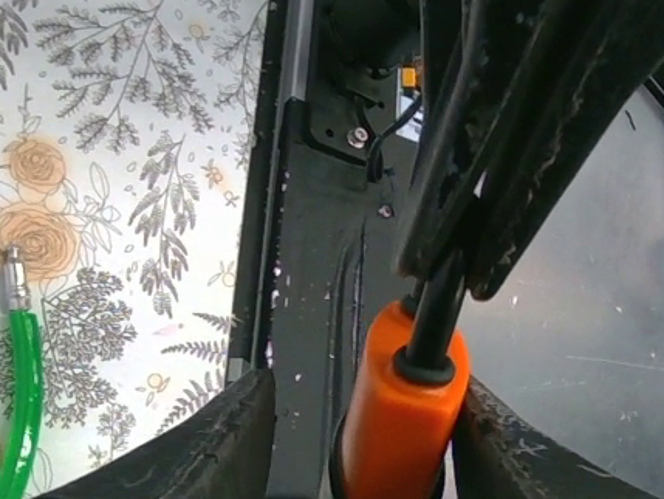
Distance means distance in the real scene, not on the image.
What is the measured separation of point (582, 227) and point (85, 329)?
435 mm

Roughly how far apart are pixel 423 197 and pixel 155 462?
0.177 ft

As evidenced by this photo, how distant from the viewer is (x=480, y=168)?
9.4 cm

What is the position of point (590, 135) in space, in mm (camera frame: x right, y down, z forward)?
(34, -15, 88)

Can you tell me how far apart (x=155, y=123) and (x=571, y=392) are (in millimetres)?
368

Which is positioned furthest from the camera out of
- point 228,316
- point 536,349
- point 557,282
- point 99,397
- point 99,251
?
point 557,282

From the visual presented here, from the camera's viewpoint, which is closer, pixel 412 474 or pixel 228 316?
pixel 412 474

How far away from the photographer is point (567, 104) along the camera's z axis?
8.6 cm

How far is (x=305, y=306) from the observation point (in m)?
0.408

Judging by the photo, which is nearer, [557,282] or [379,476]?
[379,476]

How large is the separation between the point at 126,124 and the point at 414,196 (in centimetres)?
31.1

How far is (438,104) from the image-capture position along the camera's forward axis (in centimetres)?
10.7

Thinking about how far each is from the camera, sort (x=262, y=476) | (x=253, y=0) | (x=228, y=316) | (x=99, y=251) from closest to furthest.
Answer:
(x=262, y=476) → (x=99, y=251) → (x=228, y=316) → (x=253, y=0)

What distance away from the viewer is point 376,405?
11.1 centimetres

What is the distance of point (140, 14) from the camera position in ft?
1.351

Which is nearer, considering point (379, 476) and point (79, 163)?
point (379, 476)

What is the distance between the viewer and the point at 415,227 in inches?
4.11

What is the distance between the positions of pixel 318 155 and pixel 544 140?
0.362m

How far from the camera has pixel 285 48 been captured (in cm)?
46.3

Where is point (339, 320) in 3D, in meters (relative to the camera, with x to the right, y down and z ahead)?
(0.005, 0.045, 0.418)

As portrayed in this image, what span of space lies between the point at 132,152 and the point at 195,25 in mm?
103

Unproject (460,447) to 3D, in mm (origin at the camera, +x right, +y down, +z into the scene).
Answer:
(23, 36, 117)

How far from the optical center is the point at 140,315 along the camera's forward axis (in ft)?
1.159
